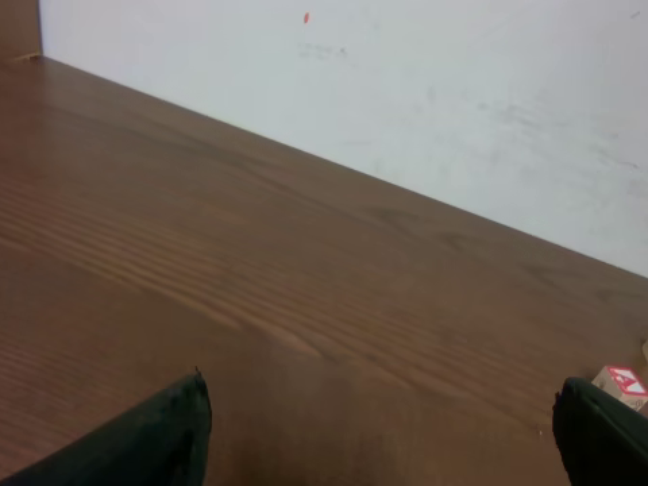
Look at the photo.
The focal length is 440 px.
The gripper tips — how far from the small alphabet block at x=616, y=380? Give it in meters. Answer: 0.332
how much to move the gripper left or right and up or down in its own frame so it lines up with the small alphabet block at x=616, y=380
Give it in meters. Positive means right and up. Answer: [0.190, -0.184]
